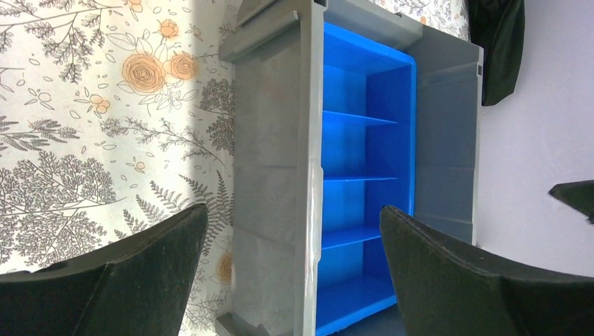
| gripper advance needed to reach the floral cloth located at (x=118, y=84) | 6.6 in |
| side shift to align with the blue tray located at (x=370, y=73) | right: 4.5 in |
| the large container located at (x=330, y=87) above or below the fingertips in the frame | above |
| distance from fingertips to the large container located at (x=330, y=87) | 13.0 in |
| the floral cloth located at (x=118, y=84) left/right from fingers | left: 6.8 in |
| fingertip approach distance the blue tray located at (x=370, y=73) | 13.3 in |
